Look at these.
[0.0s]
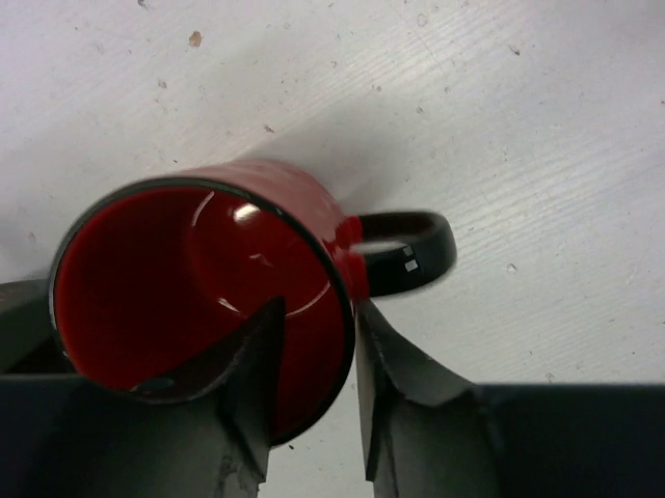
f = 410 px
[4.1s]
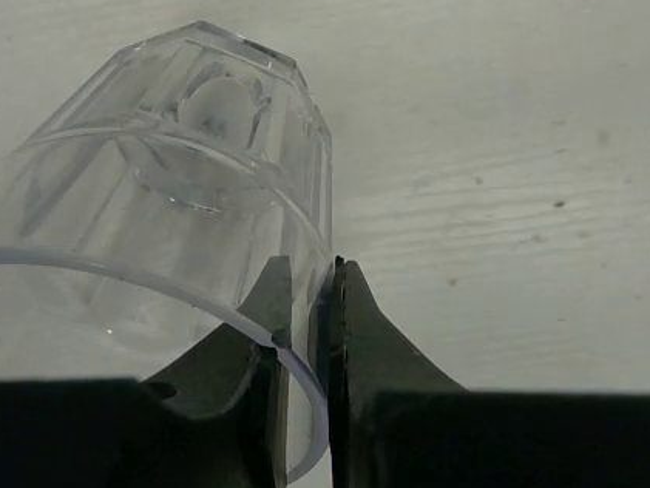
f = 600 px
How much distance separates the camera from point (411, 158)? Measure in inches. 8.6
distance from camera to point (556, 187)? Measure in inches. 8.8
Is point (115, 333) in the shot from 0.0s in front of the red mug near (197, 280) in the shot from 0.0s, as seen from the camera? yes
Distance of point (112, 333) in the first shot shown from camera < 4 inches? no
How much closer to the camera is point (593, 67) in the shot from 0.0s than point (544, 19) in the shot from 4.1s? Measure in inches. 1.8
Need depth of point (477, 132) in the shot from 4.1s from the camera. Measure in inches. 8.5
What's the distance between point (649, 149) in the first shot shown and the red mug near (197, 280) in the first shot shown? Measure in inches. 7.9
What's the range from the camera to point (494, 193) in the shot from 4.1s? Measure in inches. 8.8
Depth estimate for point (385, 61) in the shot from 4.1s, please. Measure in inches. 8.2
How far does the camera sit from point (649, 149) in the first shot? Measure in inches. 6.7
